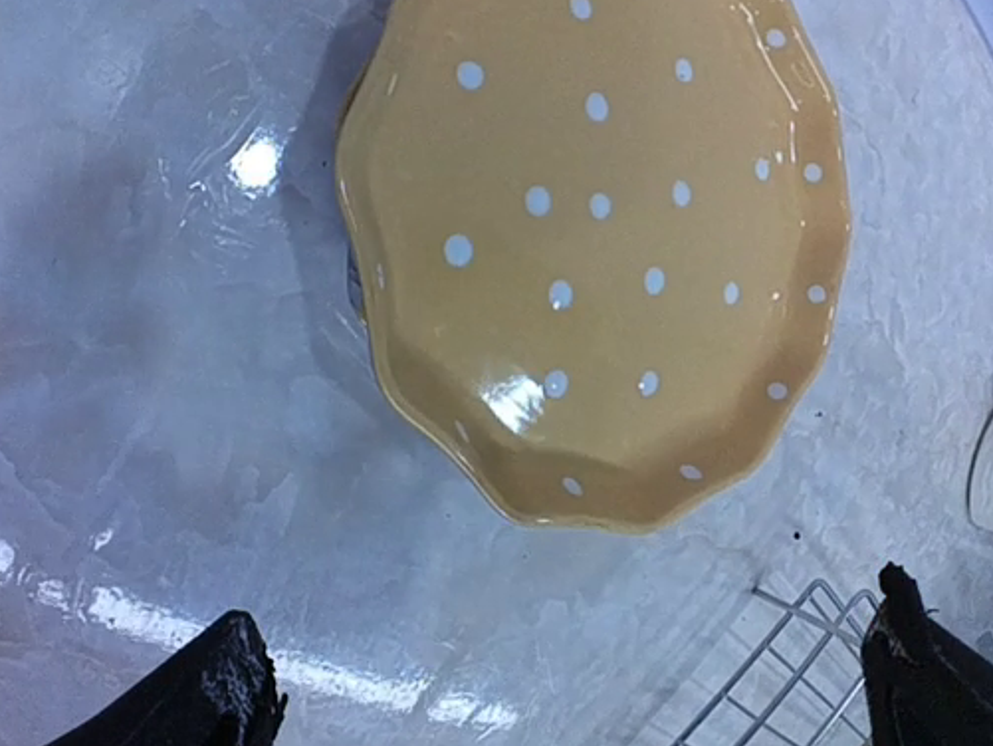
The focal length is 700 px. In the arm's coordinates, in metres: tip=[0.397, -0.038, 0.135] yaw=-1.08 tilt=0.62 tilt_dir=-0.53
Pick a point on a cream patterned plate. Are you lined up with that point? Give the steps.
Cream patterned plate: pixel (595, 189)
Going straight down, the gripper lands at: (340, 427)
Gap right in the image ≈ 0.070 m
Gap up in the image ≈ 0.068 m
Image right, in the arm's axes = (cos(yaw), sin(yaw)) = (cos(-1.08), sin(-1.08)) = (0.471, -0.882)
Image up, in the arm's axes = (-sin(yaw), cos(yaw)) = (0.882, 0.471)
Move = gap right · image right + gap up · image up = 0.070 · (0.471, -0.882) + 0.068 · (0.882, 0.471) = (0.093, -0.030) m
Target = tip + move = (0.397, -0.038) + (0.093, -0.030) = (0.490, -0.068) m
Length of the move = √(0.093² + (-0.030)²) = 0.098 m
Lined up (within 0.02 m)? 0.098 ≥ 0.02, so no
